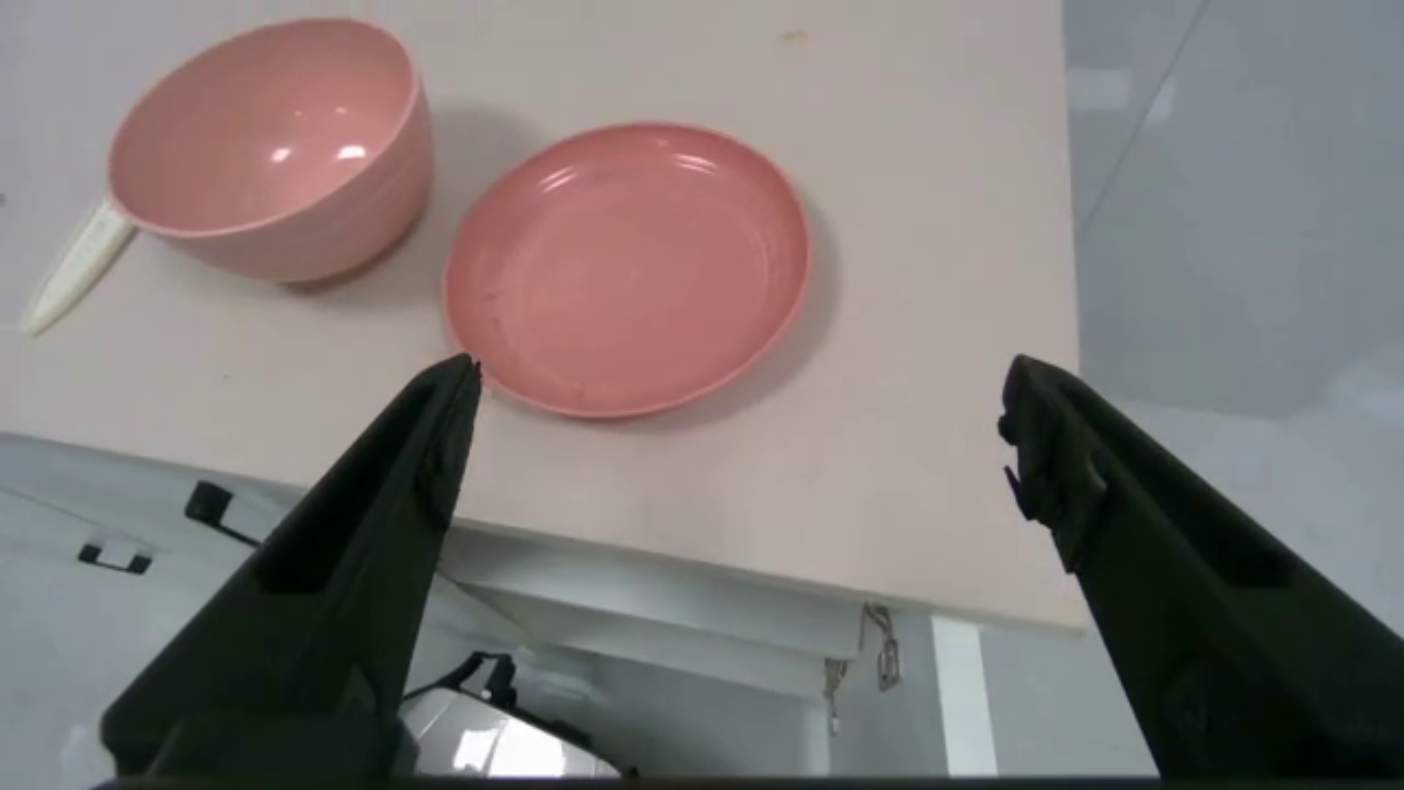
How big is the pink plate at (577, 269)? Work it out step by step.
Physical size ≈ 16.6 cm
Edge pixels: (446, 269), (808, 269)
Apparent size = 808 - 446 = 362 px
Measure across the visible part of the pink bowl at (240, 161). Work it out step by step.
Physical size ≈ 14.4 cm
Edge pixels: (110, 185), (431, 127)
Apparent size = √((431 - 110)² + (185 - 127)²) = 326 px
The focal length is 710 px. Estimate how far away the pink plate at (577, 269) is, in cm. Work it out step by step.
Depth = focal length · physical size / apparent size = 710 · 16.6 / 362 = 32.6 cm
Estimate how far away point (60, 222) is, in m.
0.409
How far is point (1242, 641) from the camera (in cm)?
7.0
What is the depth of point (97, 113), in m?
0.461
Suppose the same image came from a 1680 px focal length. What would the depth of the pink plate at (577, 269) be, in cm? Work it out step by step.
Depth = focal length · physical size / apparent size = 1680 · 16.6 / 362 = 77.0 cm
